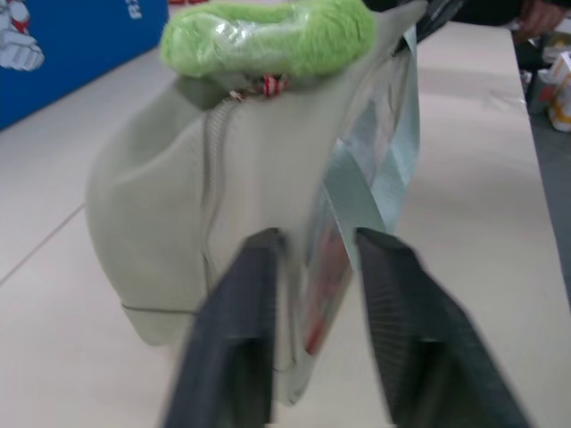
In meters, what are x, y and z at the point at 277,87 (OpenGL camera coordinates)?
(-0.003, 0.046, -0.127)

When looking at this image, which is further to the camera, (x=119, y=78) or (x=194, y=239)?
(x=119, y=78)

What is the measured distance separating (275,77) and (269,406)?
0.105m

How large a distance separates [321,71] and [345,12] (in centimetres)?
2.2

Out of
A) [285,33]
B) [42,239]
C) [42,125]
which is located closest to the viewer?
[285,33]

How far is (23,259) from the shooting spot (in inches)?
10.34

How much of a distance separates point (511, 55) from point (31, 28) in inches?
25.85

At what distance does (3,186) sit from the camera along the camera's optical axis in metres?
0.316

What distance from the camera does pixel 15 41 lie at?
350 mm

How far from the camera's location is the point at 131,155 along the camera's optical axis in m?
0.145

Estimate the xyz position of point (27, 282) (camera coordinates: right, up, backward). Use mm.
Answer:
(-186, -48, -249)

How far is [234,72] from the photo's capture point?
0.409 feet

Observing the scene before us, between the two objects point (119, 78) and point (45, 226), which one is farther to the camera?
point (119, 78)

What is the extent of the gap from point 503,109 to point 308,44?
40.9cm

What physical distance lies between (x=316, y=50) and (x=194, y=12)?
4.7cm

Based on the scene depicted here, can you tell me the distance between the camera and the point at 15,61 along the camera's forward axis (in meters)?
0.356

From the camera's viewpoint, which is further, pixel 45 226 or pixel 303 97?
pixel 45 226

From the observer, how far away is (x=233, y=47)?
12.0 centimetres

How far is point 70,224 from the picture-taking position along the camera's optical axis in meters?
0.288

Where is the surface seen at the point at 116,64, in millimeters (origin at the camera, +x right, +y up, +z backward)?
(-228, 202, -465)

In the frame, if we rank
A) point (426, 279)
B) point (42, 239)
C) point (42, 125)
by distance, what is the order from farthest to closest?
point (42, 125)
point (42, 239)
point (426, 279)

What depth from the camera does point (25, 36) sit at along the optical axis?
1.171 feet

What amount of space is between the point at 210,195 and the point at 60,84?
39.1 centimetres
